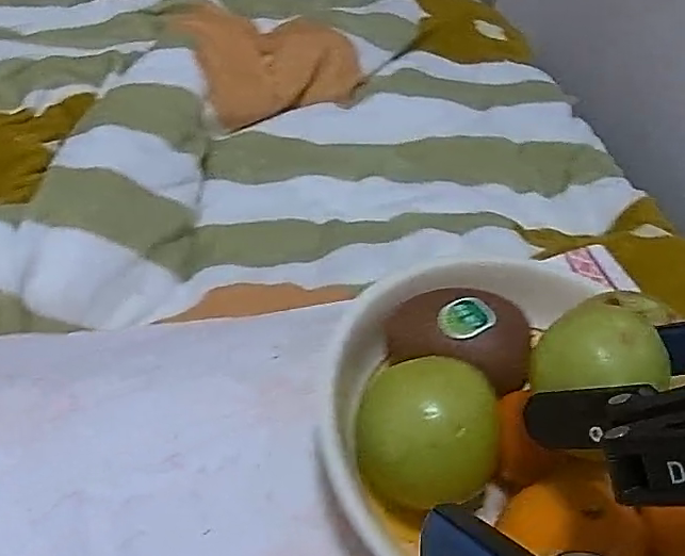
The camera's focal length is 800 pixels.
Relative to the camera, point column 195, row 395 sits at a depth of 12.7 inches.
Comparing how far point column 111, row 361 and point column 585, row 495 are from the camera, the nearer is point column 585, row 495.
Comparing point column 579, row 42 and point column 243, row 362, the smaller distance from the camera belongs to point column 243, row 362.
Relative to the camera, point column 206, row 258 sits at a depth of 26.1 inches.
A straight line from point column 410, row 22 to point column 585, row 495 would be 34.5 inches long.
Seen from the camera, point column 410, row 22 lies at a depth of 40.6 inches.
